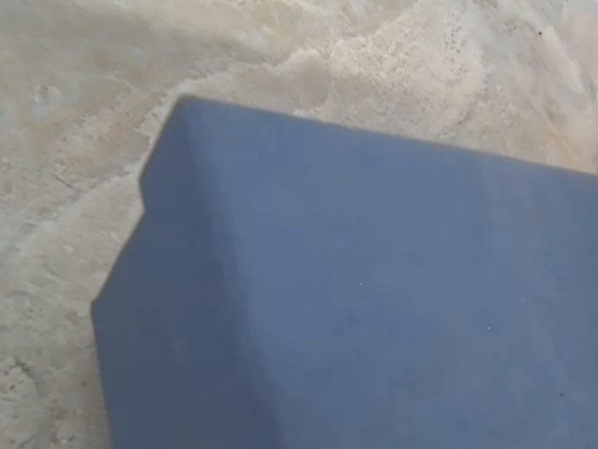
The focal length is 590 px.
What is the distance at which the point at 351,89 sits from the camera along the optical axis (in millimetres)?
250

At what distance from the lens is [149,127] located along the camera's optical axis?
19.8 cm

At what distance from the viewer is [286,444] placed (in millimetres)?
82

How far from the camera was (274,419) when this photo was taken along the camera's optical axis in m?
0.08

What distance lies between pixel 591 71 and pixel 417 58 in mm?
160

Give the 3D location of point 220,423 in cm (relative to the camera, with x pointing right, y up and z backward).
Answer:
(-1.2, -3.0, -9.5)

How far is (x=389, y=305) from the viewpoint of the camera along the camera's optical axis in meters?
0.11

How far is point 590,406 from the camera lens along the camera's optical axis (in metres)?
0.12

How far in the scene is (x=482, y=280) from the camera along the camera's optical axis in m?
0.12

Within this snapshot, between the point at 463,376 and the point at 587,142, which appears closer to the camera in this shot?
the point at 463,376

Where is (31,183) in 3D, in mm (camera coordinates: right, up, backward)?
(-68, 8, -174)

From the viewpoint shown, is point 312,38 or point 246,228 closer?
point 246,228

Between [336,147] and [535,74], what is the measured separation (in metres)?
0.26

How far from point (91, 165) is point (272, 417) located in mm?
120

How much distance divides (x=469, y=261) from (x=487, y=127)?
7.12 inches

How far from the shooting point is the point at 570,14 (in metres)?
0.38

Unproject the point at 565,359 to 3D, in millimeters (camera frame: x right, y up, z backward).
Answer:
(61, -29, -125)

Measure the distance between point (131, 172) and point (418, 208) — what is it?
0.320ft

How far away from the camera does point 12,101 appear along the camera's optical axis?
18.2cm

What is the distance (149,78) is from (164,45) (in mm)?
14

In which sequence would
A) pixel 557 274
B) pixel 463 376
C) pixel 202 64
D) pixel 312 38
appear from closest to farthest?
pixel 463 376, pixel 557 274, pixel 202 64, pixel 312 38

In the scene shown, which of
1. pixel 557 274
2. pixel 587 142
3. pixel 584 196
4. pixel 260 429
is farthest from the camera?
pixel 587 142

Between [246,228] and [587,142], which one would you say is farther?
[587,142]
